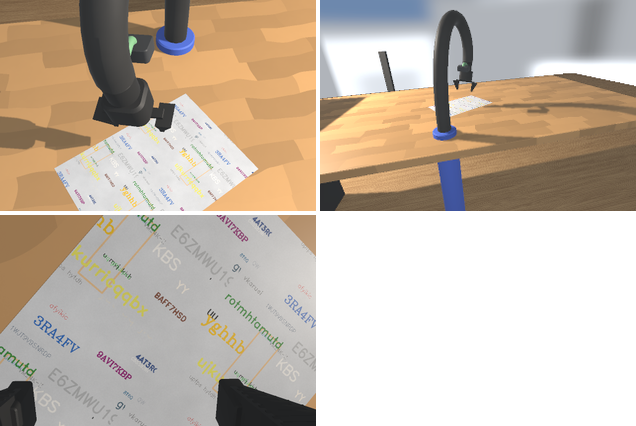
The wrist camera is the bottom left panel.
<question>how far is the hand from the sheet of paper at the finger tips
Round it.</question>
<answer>10 centimetres</answer>
